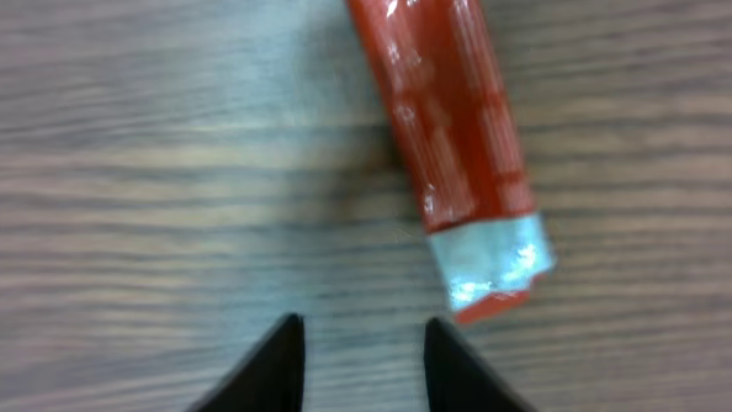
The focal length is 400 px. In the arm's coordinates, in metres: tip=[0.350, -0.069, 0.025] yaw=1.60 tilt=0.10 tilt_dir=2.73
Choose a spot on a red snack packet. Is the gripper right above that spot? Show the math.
Red snack packet: at (414, 4)
Where the gripper would land: (364, 263)
Gap right in the image: about 0.012 m
Gap up in the image: about 0.075 m
Image right, in the arm's axes = (cos(yaw), sin(yaw)) = (cos(1.60), sin(1.60)) = (-0.029, 1.000)
Image up, in the arm's axes = (-sin(yaw), cos(yaw)) = (-1.000, -0.029)
Move = gap right * image right + gap up * image up = 0.012 * (-0.029, 1.000) + 0.075 * (-1.000, -0.029) = (-0.075, 0.010) m
New position = tip + move = (0.350, -0.069) + (-0.075, 0.010) = (0.275, -0.059) m
Length of the move = sqrt((-0.075)^2 + 0.010^2) = 0.076 m
Lined up (within 0.02 m)? 0.076 >= 0.02, so no
